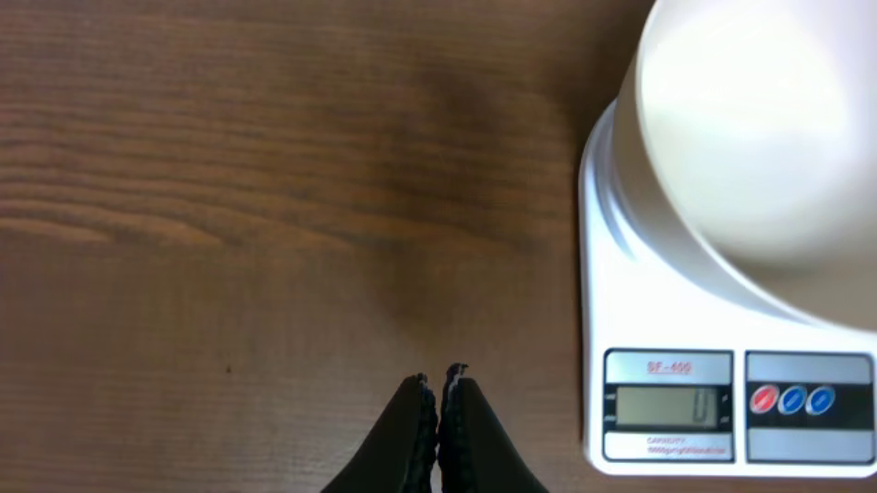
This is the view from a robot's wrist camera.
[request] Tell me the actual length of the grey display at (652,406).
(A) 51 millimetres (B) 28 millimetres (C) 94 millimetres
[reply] (A)
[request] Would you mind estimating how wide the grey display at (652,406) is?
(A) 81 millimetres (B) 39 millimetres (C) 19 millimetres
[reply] (C)
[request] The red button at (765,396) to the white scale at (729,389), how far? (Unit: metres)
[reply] 0.019 metres
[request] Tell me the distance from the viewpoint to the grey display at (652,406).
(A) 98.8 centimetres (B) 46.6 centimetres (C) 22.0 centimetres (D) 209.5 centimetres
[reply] (C)
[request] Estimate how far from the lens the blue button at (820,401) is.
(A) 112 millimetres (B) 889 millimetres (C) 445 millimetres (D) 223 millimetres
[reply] (D)
